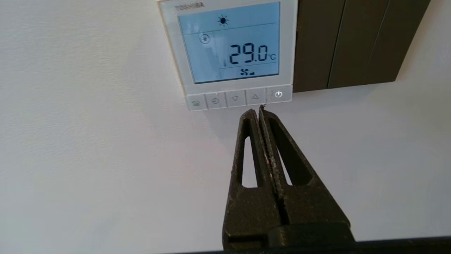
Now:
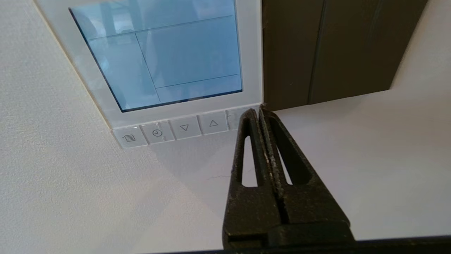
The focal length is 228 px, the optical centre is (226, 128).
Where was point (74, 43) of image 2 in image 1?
[177, 37]
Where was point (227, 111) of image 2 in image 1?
[266, 88]
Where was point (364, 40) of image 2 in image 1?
[371, 42]
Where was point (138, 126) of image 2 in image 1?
[204, 95]
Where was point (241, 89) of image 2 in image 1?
[277, 73]
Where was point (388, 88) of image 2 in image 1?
[394, 80]
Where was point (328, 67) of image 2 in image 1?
[343, 61]
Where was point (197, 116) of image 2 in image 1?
[245, 90]
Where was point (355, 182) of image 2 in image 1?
[364, 160]
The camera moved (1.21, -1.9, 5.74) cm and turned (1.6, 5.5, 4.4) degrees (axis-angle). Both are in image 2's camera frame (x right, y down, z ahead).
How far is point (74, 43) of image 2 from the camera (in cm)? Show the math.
Same point in image 1: (177, 37)
Lens distortion: small
Corrected for the turn = (177, 37) rotated by (-1.6, -5.5, -4.4) degrees = (147, 47)
Disparity in x = 147 - 74 = 73 px
Pixels from centre = 147 - 226 = -79 px
Depth = (focal length * move right - pixels from centre * move ahead) / disparity = (228 * 1.21 - (-79) * 5.74) / 73 = (275.88 - (-453.46)) / 73 = 729.34 / 73 = 10.0 cm
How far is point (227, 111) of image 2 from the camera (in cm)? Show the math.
Same point in image 1: (266, 88)
Lens distortion: small
Corrected for the turn = (266, 88) rotated by (-1.6, -5.5, -4.4) degrees = (241, 93)
Disparity in y = 93 - 111 = -18 px
Pixels from centre = 93 - 128 = -35 px
Depth = (focal length * move down - pixels from centre * move ahead) / disparity = (228 * (-1.9) - (-35) * 5.74) / (-18) = (-433.2 - (-200.9)) / (-18) = -232.3 / (-18) = 12.9 cm
